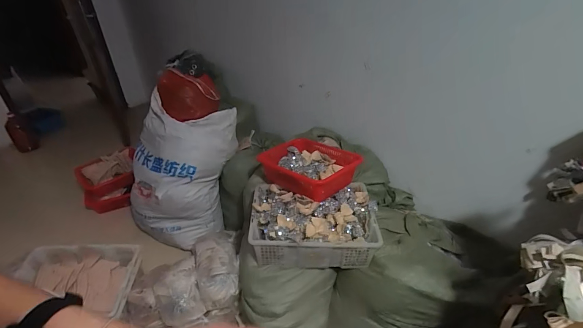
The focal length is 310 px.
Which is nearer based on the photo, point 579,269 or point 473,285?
point 579,269

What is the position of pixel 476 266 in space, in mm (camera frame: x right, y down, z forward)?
(733, 408, 1216)

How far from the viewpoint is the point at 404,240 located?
4.008 ft

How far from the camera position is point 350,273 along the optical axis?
123.5 centimetres

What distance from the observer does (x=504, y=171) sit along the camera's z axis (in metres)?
1.488

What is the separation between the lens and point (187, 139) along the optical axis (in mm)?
1535

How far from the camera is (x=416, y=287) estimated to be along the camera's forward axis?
1.064 meters

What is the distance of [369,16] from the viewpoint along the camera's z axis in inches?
40.01

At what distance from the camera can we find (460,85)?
1353 millimetres

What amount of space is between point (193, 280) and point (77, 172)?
1309 millimetres

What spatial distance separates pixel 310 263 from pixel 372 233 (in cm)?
25.8

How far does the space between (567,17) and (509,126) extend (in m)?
0.523

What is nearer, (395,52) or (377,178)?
(395,52)

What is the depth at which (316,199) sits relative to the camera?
1201 mm

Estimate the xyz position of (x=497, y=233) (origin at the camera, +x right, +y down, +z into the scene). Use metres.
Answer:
(0.871, 0.293, 1.301)

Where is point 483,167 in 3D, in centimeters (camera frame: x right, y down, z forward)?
(98.6, 1.8, 157.9)

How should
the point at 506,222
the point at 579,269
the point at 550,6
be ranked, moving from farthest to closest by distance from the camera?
the point at 506,222 → the point at 550,6 → the point at 579,269

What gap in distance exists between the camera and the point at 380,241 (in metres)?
1.064

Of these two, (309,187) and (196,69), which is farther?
(196,69)

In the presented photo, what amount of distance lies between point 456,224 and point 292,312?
2.827 feet

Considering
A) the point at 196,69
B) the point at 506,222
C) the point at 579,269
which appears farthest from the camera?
the point at 196,69

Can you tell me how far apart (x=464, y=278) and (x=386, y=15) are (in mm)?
965

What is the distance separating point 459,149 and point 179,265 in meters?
1.485
